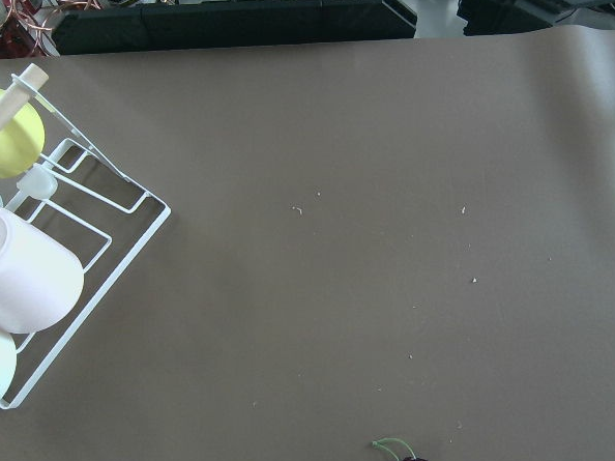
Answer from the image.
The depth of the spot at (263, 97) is 20.2 in.
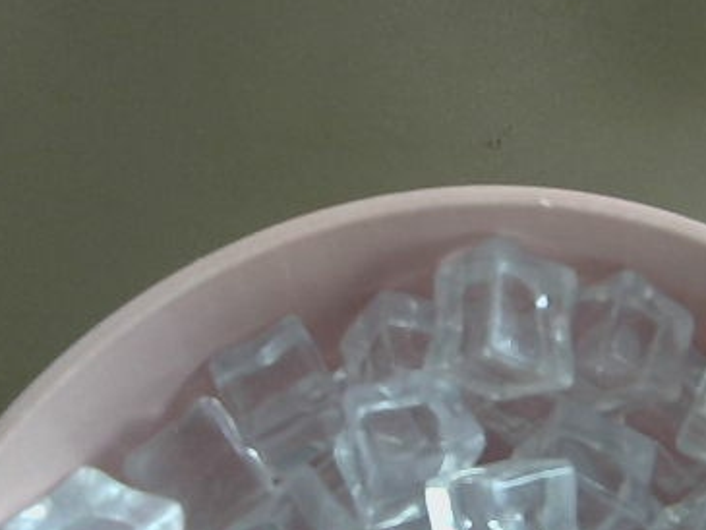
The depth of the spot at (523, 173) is 10.0 in.
